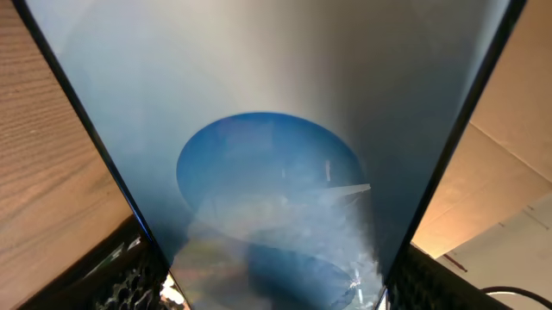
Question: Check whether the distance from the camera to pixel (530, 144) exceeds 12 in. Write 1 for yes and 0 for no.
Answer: 1

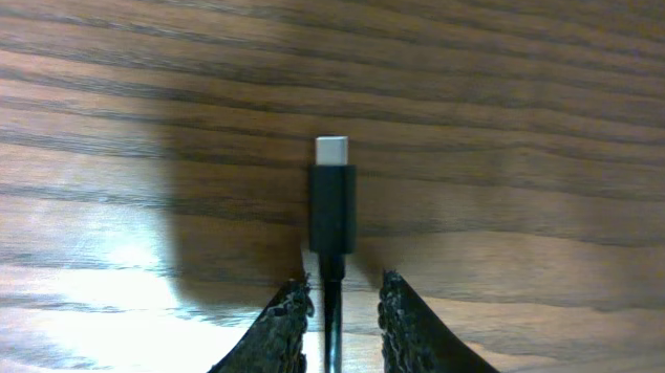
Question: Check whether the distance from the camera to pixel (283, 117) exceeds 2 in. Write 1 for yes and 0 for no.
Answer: 1

